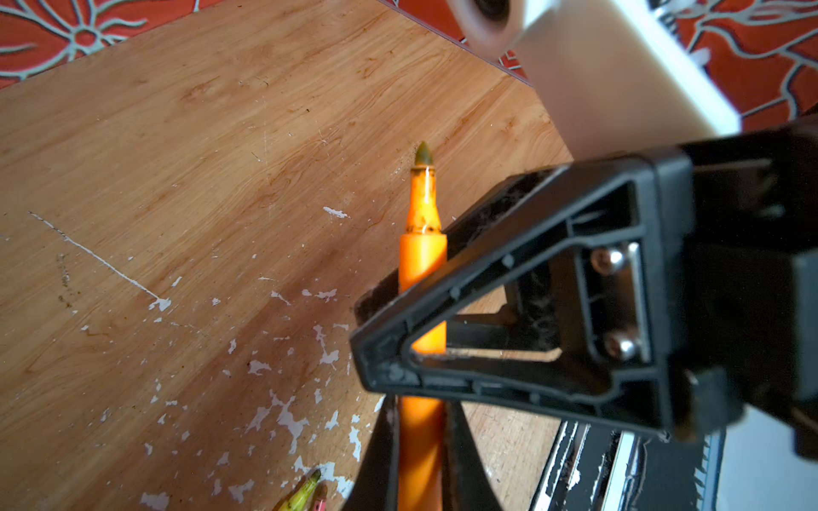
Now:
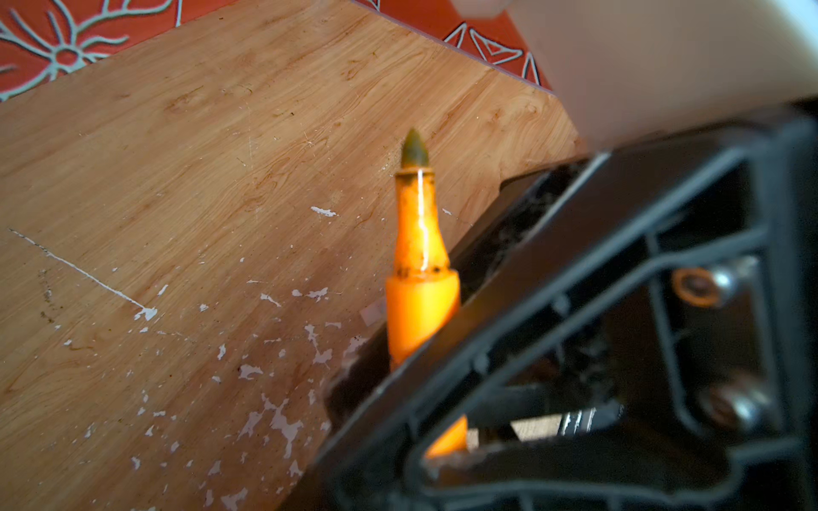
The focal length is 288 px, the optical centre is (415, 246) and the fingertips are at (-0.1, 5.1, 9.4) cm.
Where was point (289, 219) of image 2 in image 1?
[302, 218]
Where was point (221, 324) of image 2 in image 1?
[232, 319]
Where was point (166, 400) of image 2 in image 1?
[178, 390]
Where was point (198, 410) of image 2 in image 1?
[209, 402]
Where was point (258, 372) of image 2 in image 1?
[267, 369]
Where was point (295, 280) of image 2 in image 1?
[305, 280]
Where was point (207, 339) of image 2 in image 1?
[218, 333]
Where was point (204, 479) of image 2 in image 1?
[213, 468]
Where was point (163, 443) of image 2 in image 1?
[174, 432]
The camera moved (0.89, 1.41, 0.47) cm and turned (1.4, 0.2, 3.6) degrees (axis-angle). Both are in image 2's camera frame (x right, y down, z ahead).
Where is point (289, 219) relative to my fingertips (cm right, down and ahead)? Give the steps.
Match in image 1: (302, 218)
Lens distortion: small
Corrected for the turn = (302, 218) rotated by (-1.4, -0.2, -3.6) degrees = (300, 232)
Shift in y = 232 − 219 = 13 px
Pixels from centre = 232 − 246 = -14 px
Depth = (focal length × move down − pixels from centre × move ahead) / shift = (288 × 1.41 − (-14) × 0.47) / 13 = (406.08 − (-6.58)) / 13 = 412.66 / 13 = 31.7 cm
Right of the camera ≈ -14.0 cm
Down from the camera ≈ -2.8 cm
From the fingertips = (right, down, depth) − fingertips = (-14.0, -2.8, 31.7) − (-0.1, 5.1, 9.4) = (-13.9, -7.9, 22.3) cm
Would the fingertips close on that exact spot? no
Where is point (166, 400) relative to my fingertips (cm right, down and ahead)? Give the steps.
Match in image 1: (178, 390)
Lens distortion: small
Corrected for the turn = (178, 390) rotated by (-1.4, -0.2, -3.6) degrees = (183, 414)
Shift in x = 183 − 166 = 17 px
Pixels from centre = 183 − 415 = -232 px
Depth = (focal length × move right − pixels from centre × move ahead) / shift = (288 × 0.89 − (-232) × 0.47) / 17 = (256.32 − (-109.04)) / 17 = 365.36 / 17 = 21.5 cm
Right of the camera ≈ -18.7 cm
Down from the camera ≈ 10.8 cm
From the fingertips = (right, down, depth) − fingertips = (-18.7, 10.8, 21.5) − (-0.1, 5.1, 9.4) = (-18.6, 5.7, 12.1) cm
Would the fingertips close on that exact spot? no
